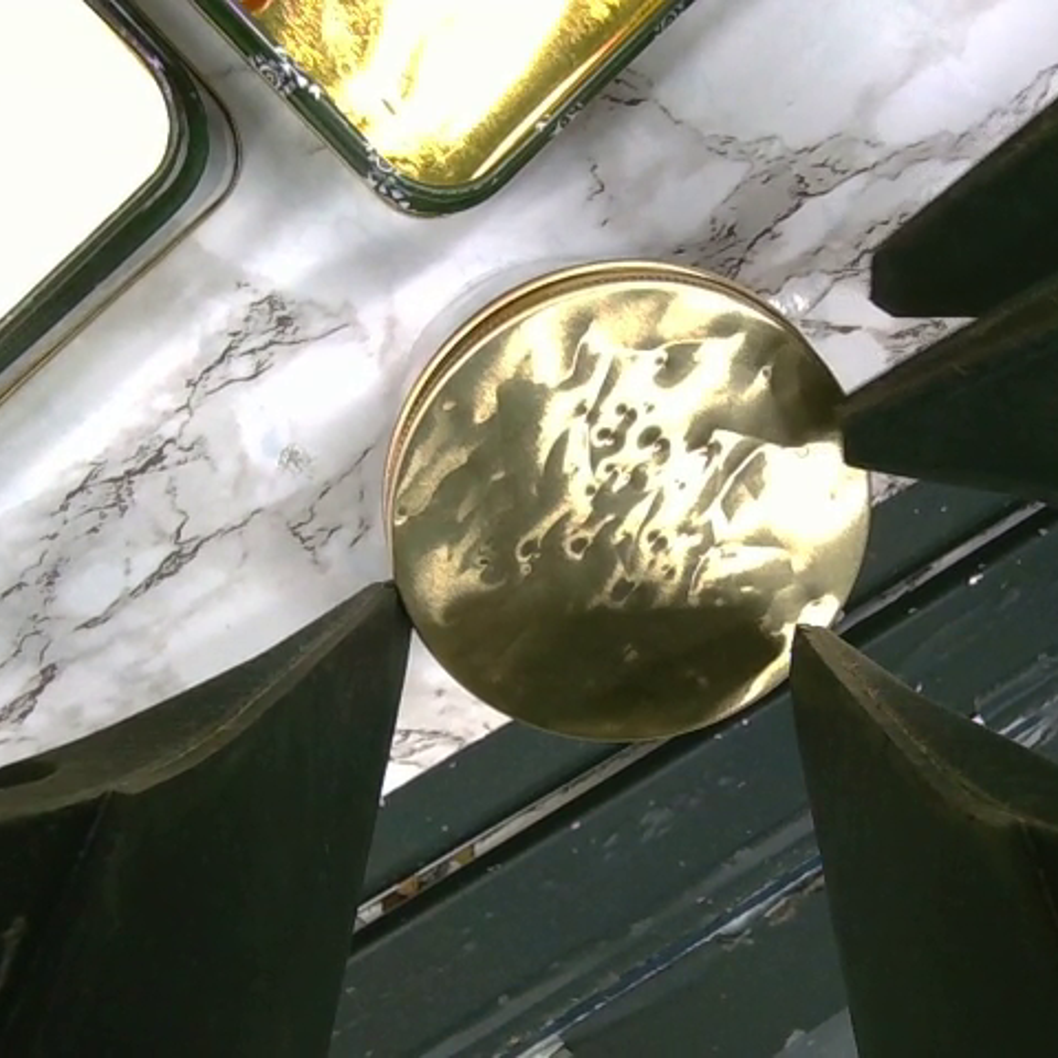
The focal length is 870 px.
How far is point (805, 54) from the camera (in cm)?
19.6
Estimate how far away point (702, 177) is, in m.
0.198
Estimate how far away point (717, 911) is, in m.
0.266
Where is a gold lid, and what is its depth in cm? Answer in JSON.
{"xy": [629, 508], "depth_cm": 14.3}
